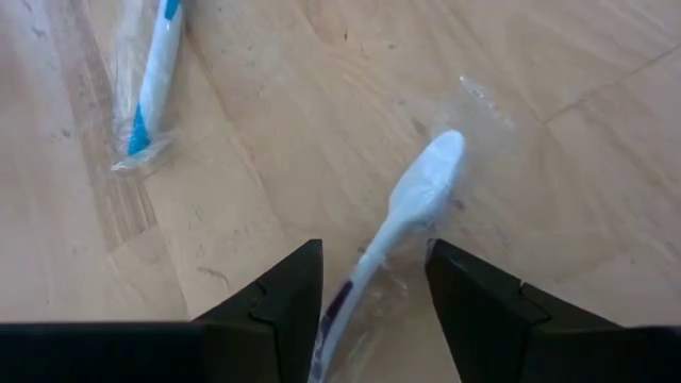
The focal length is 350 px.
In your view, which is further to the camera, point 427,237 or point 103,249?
point 103,249

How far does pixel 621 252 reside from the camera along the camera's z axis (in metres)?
0.092

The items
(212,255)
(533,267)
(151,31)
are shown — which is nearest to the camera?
(533,267)

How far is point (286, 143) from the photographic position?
0.397 feet

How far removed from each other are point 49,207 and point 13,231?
0.020 metres

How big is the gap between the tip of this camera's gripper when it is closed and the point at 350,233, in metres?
0.010

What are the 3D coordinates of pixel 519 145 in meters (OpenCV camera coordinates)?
(0.054, -0.014, 0.103)

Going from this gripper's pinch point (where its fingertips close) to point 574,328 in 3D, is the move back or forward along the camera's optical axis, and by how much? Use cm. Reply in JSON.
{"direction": "back", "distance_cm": 5.4}

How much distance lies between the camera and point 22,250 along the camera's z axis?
0.463 ft

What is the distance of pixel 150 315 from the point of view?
0.122 metres

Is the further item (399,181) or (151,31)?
(151,31)

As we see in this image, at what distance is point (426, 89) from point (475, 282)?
65 mm

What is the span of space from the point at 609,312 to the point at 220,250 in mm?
118

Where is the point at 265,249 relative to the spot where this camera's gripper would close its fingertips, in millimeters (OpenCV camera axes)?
(-36, 1, 7)

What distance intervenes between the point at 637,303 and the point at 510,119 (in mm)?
60

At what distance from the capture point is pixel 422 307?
0.334 feet

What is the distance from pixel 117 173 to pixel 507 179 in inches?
5.64

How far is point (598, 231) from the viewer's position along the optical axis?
0.309ft

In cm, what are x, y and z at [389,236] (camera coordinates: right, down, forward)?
(1.5, 1.3, 10.4)

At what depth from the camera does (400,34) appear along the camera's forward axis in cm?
11.8

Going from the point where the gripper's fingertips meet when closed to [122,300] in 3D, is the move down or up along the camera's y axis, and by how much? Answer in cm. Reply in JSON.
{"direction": "down", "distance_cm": 2.1}

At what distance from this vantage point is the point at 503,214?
101mm

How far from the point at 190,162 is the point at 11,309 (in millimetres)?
97

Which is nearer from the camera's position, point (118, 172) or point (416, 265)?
point (416, 265)

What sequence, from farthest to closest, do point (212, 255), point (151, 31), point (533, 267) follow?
point (151, 31)
point (212, 255)
point (533, 267)

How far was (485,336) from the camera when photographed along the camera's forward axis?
7.1 centimetres

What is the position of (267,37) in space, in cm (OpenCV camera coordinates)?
(-2.8, -5.9, 13.0)
